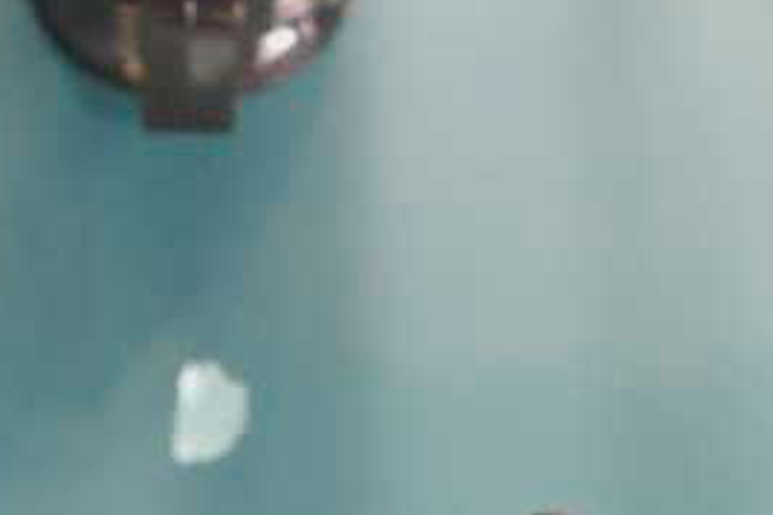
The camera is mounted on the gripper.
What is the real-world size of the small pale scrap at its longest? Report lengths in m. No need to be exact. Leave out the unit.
0.02
